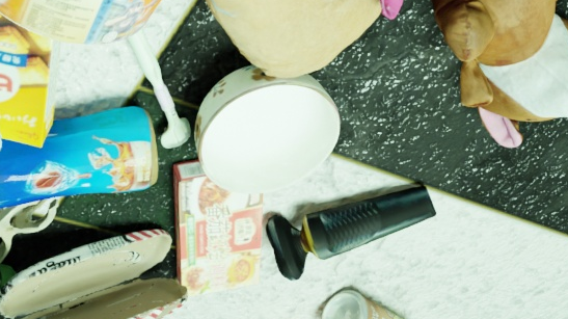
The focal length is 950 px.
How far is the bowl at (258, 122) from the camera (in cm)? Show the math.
Edge pixels: (194, 130), (340, 130)
True span ≈ 11.4 cm
Apparent span = 340 - 194 = 146 px
Depth = focal length × true span / apparent span = 950 × 11.4 / 146 = 74.2 cm
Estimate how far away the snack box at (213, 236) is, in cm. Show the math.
Edge pixels: (195, 160), (195, 295)
True span ≈ 11.9 cm
Apparent span = 295 - 160 = 135 px
Depth = focal length × true span / apparent span = 950 × 11.9 / 135 = 83.7 cm
